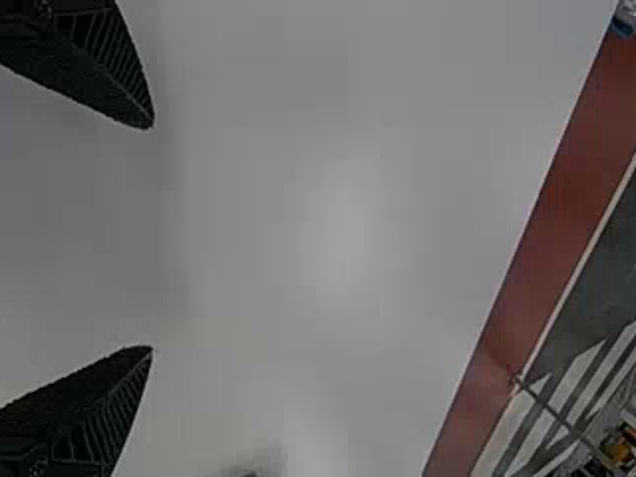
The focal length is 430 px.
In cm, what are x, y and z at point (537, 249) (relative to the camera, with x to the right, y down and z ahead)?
(123.3, 6.1, 238.7)

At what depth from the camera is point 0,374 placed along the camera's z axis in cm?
22.6

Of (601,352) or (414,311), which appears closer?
(414,311)

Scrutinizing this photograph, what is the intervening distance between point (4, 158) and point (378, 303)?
0.919 ft

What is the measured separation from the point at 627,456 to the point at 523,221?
27.250 ft

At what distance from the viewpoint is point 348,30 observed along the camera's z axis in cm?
22.6

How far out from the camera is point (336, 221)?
0.295 m

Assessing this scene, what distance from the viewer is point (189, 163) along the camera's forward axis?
0.219m

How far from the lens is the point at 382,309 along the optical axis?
14.96 inches

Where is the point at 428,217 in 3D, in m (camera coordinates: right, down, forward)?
(0.089, -0.017, 0.345)

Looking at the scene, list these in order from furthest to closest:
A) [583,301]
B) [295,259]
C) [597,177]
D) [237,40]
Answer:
[583,301], [597,177], [295,259], [237,40]

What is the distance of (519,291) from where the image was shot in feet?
8.368

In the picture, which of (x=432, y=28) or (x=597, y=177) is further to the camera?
(x=597, y=177)

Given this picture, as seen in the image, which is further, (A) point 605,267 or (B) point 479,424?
(B) point 479,424

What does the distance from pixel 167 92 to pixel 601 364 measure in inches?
220.71

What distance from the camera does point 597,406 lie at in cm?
567.6

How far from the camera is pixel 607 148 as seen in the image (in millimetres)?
2203

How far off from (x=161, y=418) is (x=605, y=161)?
2.626 metres

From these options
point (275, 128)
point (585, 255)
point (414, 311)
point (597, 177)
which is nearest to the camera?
point (275, 128)

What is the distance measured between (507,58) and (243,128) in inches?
7.82

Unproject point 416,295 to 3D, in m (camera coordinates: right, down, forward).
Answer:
(0.091, 0.052, 0.397)

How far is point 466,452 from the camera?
12.033 ft

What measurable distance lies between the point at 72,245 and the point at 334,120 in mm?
154
